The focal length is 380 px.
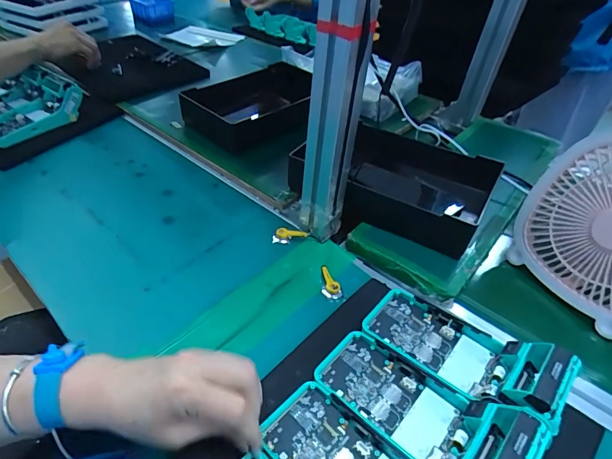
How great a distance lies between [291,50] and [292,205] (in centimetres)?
42.4

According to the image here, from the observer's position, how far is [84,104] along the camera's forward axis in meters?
0.745

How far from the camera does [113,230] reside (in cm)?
50.5

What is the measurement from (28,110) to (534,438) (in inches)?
34.26

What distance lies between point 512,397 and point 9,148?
782 millimetres

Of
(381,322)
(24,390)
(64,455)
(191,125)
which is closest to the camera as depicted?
(24,390)

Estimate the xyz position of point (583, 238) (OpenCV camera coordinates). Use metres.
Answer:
(0.314, 0.011, 0.469)

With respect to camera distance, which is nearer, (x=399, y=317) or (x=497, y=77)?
(x=399, y=317)

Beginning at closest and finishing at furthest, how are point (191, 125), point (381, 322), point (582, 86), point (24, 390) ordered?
1. point (24, 390)
2. point (381, 322)
3. point (191, 125)
4. point (582, 86)

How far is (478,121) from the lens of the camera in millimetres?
782

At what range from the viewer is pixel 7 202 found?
0.523 m

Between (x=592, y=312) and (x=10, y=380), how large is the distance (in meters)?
0.587

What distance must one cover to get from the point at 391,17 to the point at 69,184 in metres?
0.805

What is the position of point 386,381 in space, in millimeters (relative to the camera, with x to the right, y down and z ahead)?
(74, 143, 362)

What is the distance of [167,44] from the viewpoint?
3.363ft

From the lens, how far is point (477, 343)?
40.2 centimetres

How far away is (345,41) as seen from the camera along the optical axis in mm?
360

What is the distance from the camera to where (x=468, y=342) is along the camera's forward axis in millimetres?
403

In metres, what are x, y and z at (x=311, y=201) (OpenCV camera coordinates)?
(0.006, -0.035, 0.495)

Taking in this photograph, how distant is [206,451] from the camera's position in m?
0.306

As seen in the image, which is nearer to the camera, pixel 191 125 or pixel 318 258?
pixel 318 258

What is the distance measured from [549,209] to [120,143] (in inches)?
25.30

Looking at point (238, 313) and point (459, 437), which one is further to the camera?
point (238, 313)
